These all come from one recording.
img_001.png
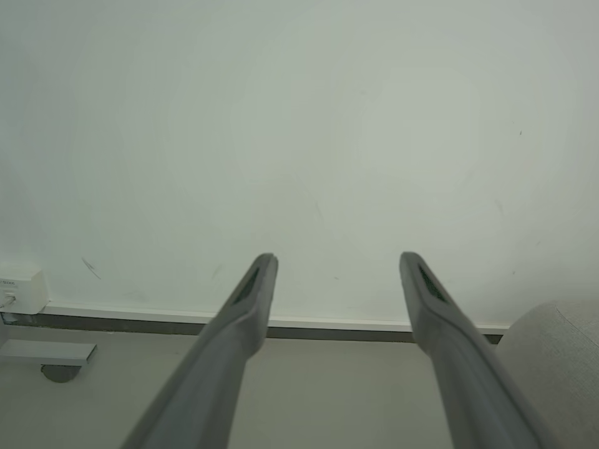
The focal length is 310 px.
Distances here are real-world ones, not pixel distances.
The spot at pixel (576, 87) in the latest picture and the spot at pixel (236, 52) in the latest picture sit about 66.8 centimetres from each other.
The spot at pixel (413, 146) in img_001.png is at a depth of 60.4 centimetres.
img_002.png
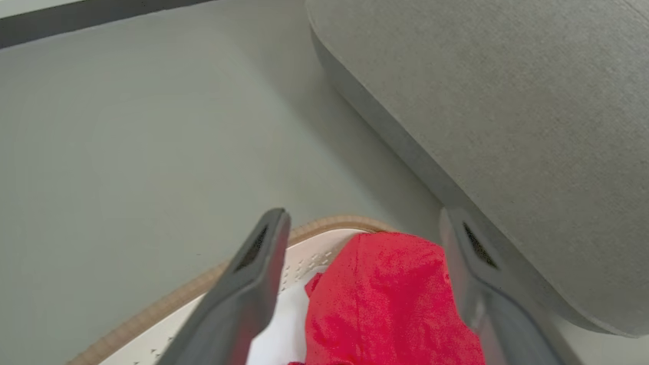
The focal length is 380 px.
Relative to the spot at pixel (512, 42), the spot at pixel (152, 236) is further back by 11.4 centimetres.
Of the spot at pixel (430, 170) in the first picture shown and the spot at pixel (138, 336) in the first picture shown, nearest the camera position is the spot at pixel (430, 170) in the first picture shown.
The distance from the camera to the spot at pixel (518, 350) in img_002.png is 6.5 centimetres.
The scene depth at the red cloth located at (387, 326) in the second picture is 28.0 centimetres.
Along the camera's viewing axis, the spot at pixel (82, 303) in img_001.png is 72.8 centimetres out.
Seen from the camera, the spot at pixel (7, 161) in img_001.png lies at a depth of 59.8 centimetres.
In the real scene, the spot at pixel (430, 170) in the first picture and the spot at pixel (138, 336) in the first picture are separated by 77.5 centimetres, point to point.
